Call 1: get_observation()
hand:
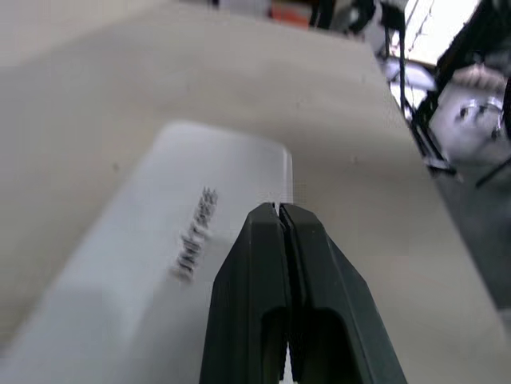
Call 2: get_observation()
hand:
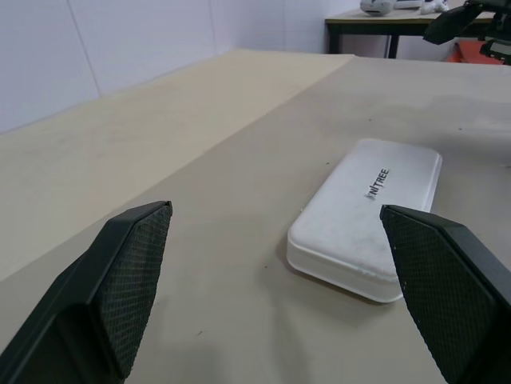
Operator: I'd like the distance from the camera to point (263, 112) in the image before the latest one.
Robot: Close to 28.8 centimetres.
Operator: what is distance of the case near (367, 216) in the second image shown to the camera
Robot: 22.4 centimetres from the camera.
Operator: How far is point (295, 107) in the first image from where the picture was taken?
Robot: 31.3 centimetres from the camera.
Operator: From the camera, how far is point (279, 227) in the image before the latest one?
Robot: Depth: 7.6 centimetres.
